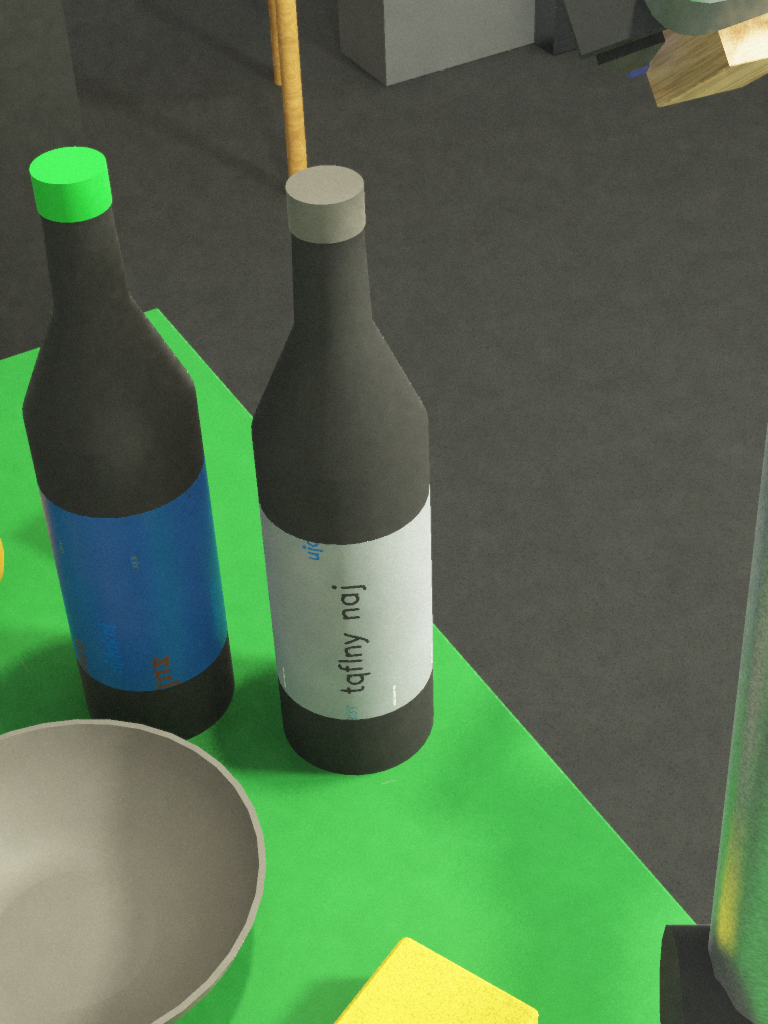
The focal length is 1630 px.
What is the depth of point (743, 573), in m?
1.776
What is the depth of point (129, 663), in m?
0.772
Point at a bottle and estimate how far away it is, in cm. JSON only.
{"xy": [122, 475], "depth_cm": 69.8}
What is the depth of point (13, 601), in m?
0.893
